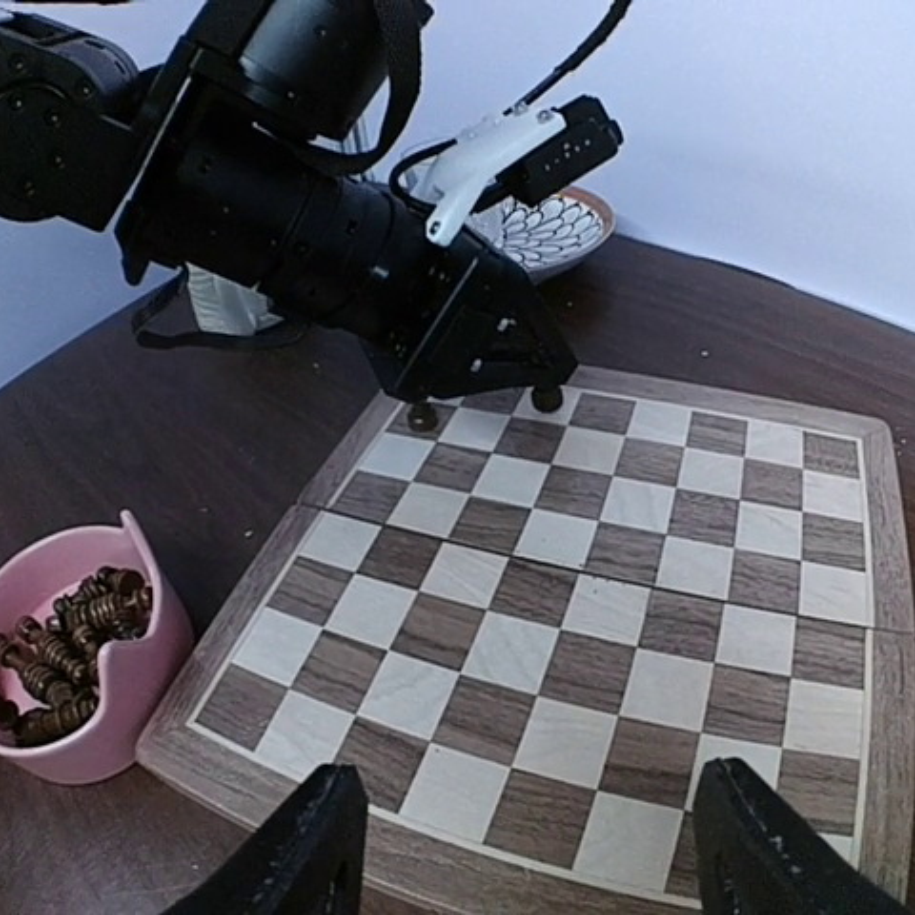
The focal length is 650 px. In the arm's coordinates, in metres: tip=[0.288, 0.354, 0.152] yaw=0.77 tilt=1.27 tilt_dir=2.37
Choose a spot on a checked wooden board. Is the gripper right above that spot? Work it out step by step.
Checked wooden board: pixel (517, 610)
Going straight down, the gripper lands at: (557, 906)
Offset right in the picture ~ -0.012 m
Offset up in the picture ~ 0.115 m
Picture right, in the arm's axes = (cos(yaw), sin(yaw)) = (cos(0.77), sin(0.77)) = (0.718, 0.696)
Picture up, in the arm's axes = (-sin(yaw), cos(yaw)) = (-0.696, 0.718)
Move = offset right * picture right + offset up * picture up = -0.012 * (0.718, 0.696) + 0.115 * (-0.696, 0.718) = (-0.089, 0.074) m
New position = tip + move = (0.288, 0.354) + (-0.089, 0.074) = (0.199, 0.428) m
Distance to move = sqrt((-0.089)**2 + 0.074**2) = 0.116 m
Lined up (within 0.02 m)? 0.116 >= 0.02, so no
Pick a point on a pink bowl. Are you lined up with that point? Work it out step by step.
Pink bowl: pixel (140, 668)
Going straight down, the gripper lands at: (557, 906)
Offset right in the picture ~ -0.163 m
Offset up in the picture ~ 0.075 m
Picture right, in the arm's axes = (cos(yaw), sin(yaw)) = (cos(0.77), sin(0.77)) = (0.718, 0.696)
Picture up, in the arm's axes = (-sin(yaw), cos(yaw)) = (-0.696, 0.718)
Move = offset right * picture right + offset up * picture up = -0.163 * (0.718, 0.696) + 0.075 * (-0.696, 0.718) = (-0.169, -0.060) m
New position = tip + move = (0.288, 0.354) + (-0.169, -0.060) = (0.119, 0.294) m
Distance to move = sqrt((-0.169)**2 + (-0.060)**2) = 0.179 m
Lined up (within 0.02 m)? 0.179 >= 0.02, so no
